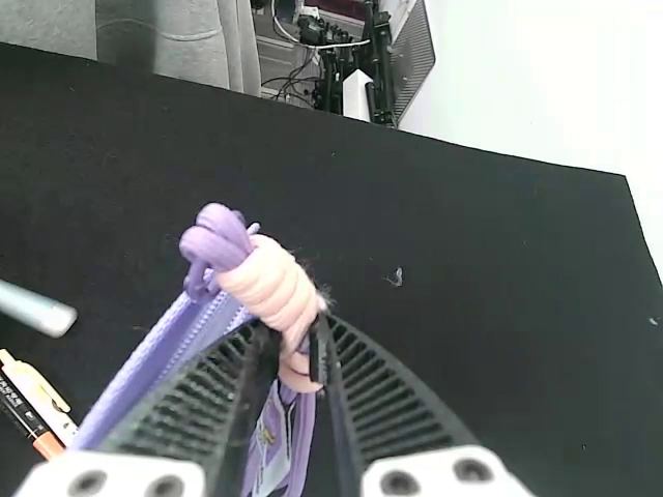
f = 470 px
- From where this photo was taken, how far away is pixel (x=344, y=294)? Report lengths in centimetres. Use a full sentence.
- Seen from the camera, pixel (x=344, y=294) lies at a depth of 38.7 centimeters.
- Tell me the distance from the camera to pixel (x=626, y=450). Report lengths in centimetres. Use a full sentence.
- Pixel (x=626, y=450) sits 38.6 centimeters from the camera.
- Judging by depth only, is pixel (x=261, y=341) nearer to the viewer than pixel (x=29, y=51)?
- yes
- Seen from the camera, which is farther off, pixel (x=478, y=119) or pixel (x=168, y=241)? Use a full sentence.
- In this photo, of pixel (x=478, y=119) and pixel (x=168, y=241), the more distant one is pixel (x=478, y=119).
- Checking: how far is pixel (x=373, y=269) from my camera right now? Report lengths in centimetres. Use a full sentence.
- The picture puts pixel (x=373, y=269) at a depth of 40.6 centimeters.
